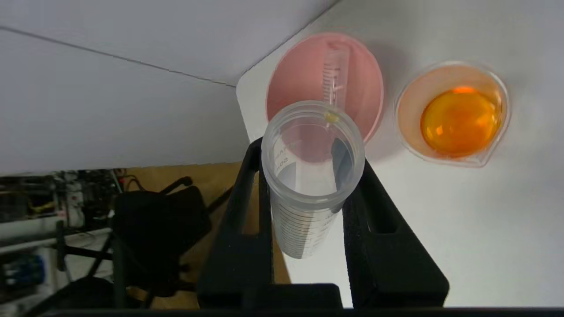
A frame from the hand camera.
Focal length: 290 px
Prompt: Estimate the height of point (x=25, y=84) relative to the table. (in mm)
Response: 267

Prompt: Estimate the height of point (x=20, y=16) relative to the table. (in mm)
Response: 291

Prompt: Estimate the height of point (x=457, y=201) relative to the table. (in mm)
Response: 0

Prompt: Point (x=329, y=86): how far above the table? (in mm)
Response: 59

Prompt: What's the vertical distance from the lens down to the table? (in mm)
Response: 364

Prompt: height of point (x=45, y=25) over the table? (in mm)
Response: 273

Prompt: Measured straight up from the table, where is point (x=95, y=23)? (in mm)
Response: 236

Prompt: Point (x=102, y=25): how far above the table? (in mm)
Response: 230

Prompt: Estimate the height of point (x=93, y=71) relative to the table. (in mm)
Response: 209

